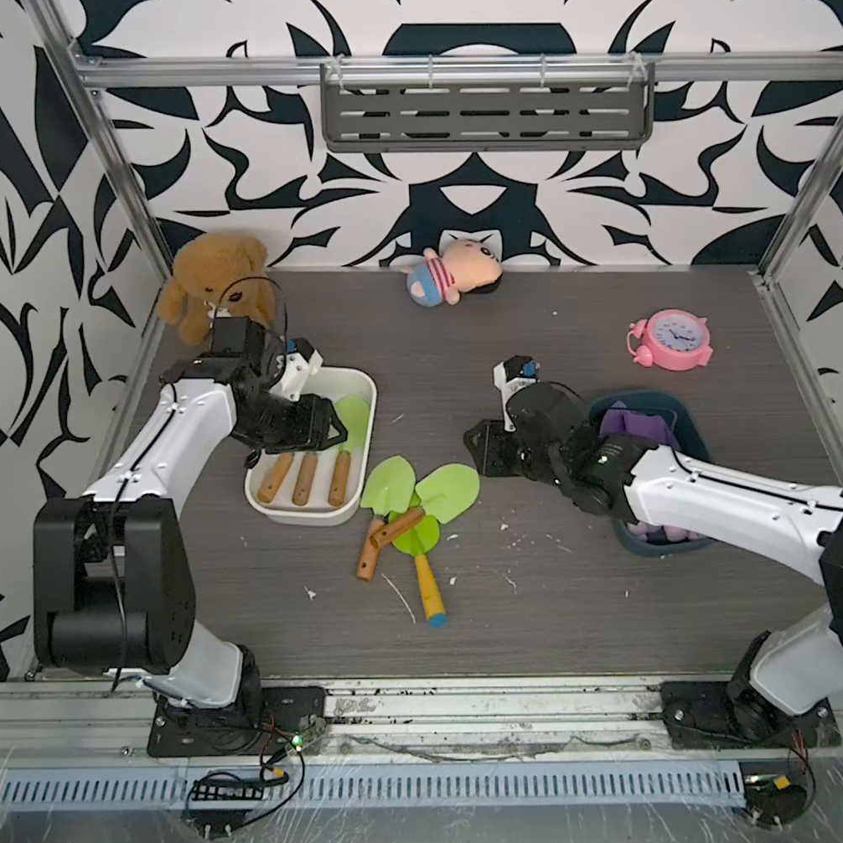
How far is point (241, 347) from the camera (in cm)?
72.7
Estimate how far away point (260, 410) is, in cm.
64.5
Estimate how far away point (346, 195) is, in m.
1.132
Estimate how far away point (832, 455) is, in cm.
101.2
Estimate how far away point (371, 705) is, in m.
0.770
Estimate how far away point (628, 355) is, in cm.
110.7
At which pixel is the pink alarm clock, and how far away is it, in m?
(671, 338), 1.097 m
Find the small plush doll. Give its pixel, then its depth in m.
(468, 266), 1.134 m
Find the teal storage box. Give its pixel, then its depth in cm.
(690, 437), 95.8 cm
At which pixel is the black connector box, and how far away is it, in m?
(770, 797), 0.727 m
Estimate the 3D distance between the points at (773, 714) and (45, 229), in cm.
107.5
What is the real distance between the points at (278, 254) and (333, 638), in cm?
71.6
